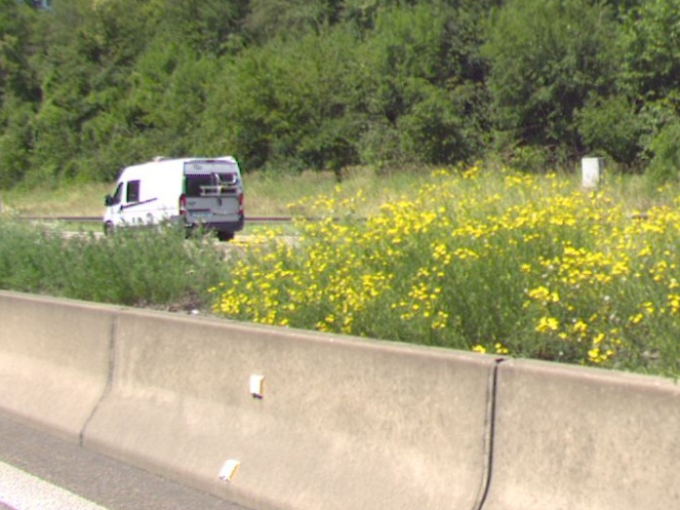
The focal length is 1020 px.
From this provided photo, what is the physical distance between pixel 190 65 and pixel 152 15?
52.8 ft

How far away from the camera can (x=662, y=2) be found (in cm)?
3663

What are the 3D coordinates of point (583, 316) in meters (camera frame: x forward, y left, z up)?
(4.51, -1.09, -0.27)

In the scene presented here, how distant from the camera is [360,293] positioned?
5270 millimetres

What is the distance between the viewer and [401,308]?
5108 millimetres

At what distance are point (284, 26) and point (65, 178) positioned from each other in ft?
87.9

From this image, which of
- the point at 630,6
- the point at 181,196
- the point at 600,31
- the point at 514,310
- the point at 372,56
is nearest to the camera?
the point at 514,310

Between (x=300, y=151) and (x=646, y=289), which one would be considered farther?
(x=300, y=151)

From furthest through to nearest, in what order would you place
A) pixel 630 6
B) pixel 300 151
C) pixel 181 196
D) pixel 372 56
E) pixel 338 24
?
pixel 338 24, pixel 300 151, pixel 372 56, pixel 630 6, pixel 181 196

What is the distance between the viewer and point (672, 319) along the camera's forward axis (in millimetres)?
4288

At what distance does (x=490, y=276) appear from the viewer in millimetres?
4817

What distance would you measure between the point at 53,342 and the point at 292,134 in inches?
1847

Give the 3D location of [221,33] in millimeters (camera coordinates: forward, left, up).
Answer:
(79651, 8594, 16251)

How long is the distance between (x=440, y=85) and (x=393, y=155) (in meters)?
4.37

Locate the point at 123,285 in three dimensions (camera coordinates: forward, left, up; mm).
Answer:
(8914, 1699, -230)

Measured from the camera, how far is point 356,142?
2048 inches

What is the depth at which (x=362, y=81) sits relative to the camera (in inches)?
2060

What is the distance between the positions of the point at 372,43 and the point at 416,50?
232cm

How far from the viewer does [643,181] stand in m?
33.3

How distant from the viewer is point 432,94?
146 feet

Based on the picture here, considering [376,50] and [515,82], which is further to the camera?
[376,50]

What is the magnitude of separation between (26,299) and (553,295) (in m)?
6.50

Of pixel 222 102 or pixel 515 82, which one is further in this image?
pixel 222 102
